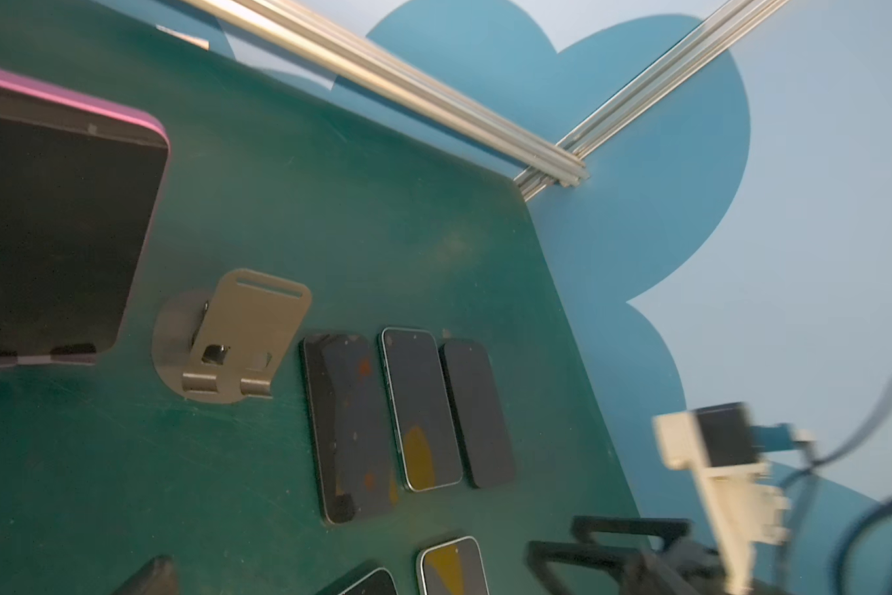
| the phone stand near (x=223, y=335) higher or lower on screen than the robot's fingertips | higher |
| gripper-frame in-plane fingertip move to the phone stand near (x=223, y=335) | 10.2 cm to the left and 3.6 cm down |
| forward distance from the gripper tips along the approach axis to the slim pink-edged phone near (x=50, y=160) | 10.7 cm |
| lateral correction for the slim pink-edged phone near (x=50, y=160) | left |
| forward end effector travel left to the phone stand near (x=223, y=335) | 16.9 cm |
